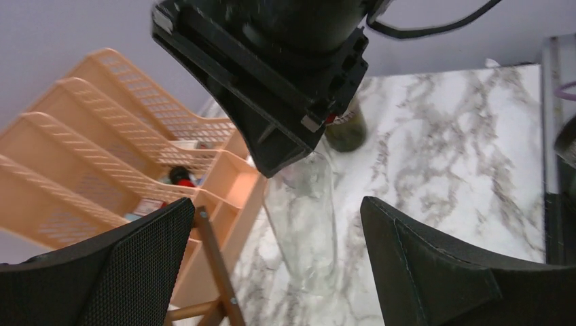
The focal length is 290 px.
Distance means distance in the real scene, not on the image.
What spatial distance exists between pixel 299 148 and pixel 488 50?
541mm

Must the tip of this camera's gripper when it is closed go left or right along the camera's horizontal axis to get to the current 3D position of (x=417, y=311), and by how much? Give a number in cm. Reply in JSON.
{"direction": "right", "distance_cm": 4.6}

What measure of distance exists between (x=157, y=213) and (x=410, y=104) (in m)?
0.503

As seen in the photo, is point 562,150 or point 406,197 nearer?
point 562,150

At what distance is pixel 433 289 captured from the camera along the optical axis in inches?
3.09

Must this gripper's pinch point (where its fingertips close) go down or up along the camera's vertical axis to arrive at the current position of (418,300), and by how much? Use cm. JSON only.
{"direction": "down", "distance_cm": 2.1}

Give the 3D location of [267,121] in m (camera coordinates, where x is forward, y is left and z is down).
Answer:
(0.171, 0.014, -0.026)

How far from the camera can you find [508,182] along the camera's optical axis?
37.3cm

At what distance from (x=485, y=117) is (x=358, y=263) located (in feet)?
0.975

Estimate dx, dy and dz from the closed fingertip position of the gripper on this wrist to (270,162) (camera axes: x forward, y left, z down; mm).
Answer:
(53, 7, -21)

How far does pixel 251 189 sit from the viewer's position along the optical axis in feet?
1.609

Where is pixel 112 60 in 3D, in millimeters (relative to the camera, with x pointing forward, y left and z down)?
(539, 331, -197)

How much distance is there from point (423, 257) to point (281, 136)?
11.1 cm

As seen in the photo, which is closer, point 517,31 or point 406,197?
point 406,197

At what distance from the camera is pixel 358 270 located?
15.02 inches

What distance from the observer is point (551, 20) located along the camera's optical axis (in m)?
0.458

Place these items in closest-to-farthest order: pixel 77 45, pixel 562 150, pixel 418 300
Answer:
pixel 418 300
pixel 562 150
pixel 77 45

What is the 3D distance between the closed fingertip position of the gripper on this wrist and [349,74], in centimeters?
7.9

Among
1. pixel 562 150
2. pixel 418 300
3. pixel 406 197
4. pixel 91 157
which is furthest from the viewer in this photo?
pixel 91 157

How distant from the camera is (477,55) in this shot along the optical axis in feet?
1.774

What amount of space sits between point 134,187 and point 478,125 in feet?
2.063

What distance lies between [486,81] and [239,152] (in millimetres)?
442

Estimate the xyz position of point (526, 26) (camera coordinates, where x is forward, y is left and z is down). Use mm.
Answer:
(476, -385, -229)

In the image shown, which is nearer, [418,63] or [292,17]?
[292,17]

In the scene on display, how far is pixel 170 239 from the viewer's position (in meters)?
0.119

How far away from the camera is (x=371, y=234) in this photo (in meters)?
0.134

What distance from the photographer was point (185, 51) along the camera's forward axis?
138mm
